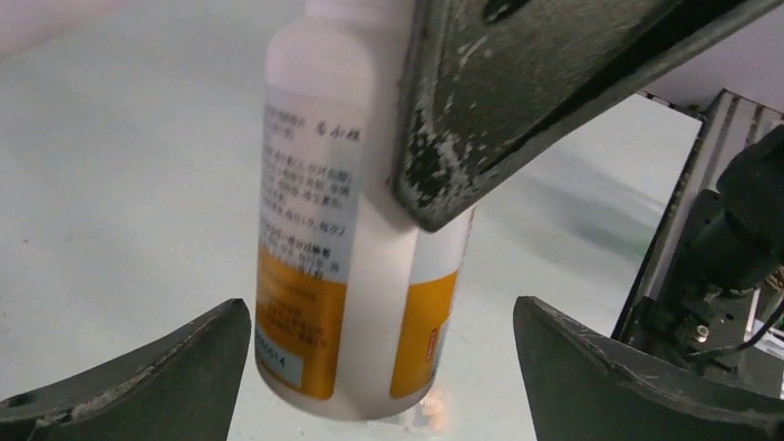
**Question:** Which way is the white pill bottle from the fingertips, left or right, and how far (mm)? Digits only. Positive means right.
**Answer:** -4

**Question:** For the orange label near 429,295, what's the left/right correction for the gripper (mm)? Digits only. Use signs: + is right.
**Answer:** 11

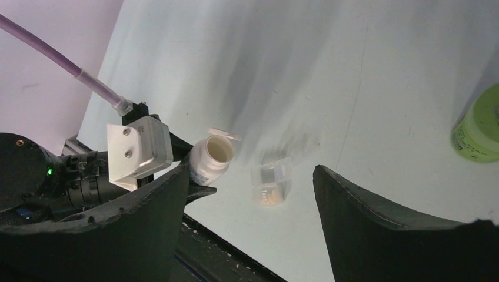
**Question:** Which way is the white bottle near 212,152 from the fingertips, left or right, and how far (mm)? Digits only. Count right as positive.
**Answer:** -44

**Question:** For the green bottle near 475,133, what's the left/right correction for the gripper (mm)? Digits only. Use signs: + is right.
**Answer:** 165

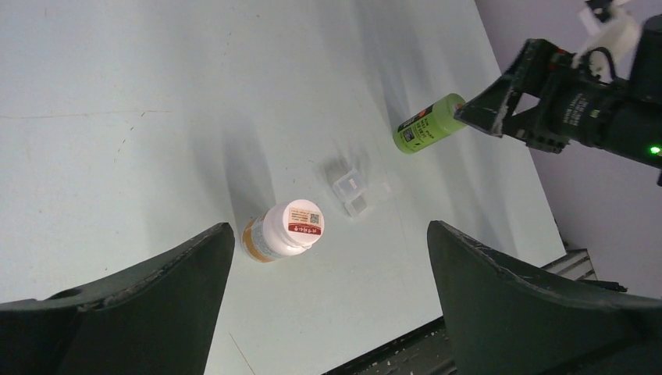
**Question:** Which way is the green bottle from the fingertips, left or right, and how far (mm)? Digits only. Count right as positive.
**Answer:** 139

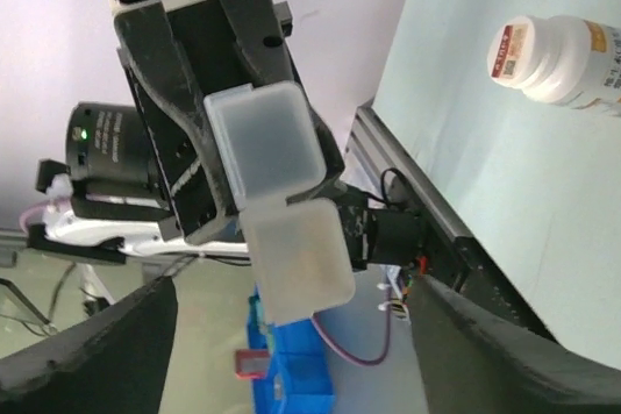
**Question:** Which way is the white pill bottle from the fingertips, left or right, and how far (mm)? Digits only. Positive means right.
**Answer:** 160

